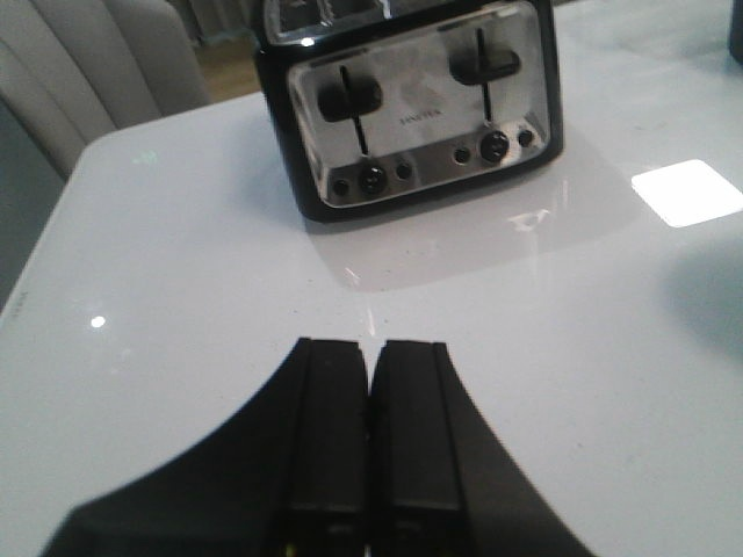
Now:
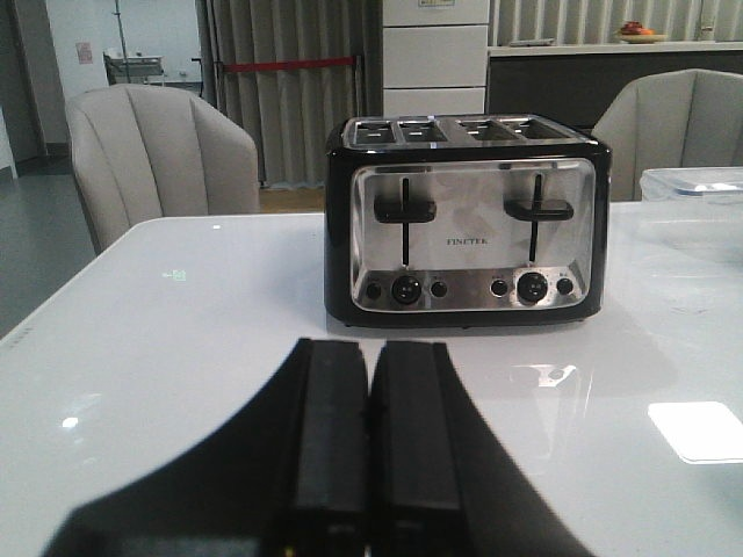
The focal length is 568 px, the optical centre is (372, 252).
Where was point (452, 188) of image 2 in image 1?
[393, 65]
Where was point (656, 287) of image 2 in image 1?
[617, 105]
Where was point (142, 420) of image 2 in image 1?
[158, 365]
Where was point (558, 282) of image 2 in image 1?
[519, 136]
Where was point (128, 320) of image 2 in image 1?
[112, 263]
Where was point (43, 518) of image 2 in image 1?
[100, 477]
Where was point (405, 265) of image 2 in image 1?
[365, 154]
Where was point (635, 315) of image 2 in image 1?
[598, 143]
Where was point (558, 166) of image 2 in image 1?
[499, 15]
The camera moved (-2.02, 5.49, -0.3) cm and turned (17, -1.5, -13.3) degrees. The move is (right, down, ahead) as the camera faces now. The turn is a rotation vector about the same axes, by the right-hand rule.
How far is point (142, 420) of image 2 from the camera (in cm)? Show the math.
Match in image 1: (158, 365)
Lens distortion: small
Without the rotation = (158, 365) rotated by (-17, 1.5, 13.3) degrees = (113, 495)
Shift in y = 495 − 420 = 75 px
Pixels from centre = 495 − 252 = 243 px
Depth = (focal length × move down − pixels from centre × move ahead) ÷ shift = (568 × 5.49 − 243 × (-0.3)) ÷ 75 = (3118.32 − (-72.9)) ÷ 75 = 3191.22 ÷ 75 = 42.5 cm
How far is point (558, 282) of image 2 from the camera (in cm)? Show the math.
Match in image 1: (519, 136)
Lens distortion: small
Without the rotation = (519, 136) rotated by (-17, 1.5, 13.3) degrees = (537, 343)
Shift in y = 343 − 282 = 61 px
Pixels from centre = 343 − 252 = 91 px
Depth = (focal length × move down − pixels from centre × move ahead) ÷ shift = (568 × 5.49 − 91 × (-0.3)) ÷ 61 = (3118.32 − (-27.3)) ÷ 61 = 3145.62 ÷ 61 = 51.6 cm
